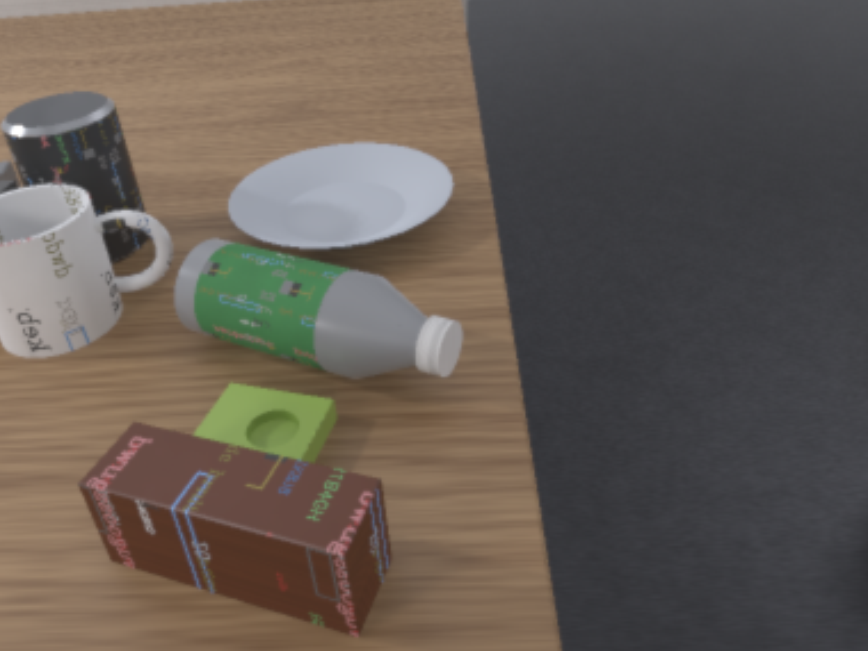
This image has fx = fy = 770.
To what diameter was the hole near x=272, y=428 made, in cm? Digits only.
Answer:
2.7
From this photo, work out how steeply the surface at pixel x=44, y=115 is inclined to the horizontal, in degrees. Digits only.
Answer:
1
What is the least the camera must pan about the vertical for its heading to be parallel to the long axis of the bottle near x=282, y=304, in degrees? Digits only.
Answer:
62
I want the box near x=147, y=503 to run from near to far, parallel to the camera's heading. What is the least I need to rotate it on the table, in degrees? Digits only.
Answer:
69
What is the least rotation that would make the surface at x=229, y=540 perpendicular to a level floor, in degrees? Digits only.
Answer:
0
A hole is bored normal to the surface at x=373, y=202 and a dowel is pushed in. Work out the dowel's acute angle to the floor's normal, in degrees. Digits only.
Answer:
0
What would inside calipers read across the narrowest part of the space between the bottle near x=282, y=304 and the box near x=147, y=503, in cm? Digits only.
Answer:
8.6
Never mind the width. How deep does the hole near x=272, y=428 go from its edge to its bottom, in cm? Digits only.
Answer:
0.7
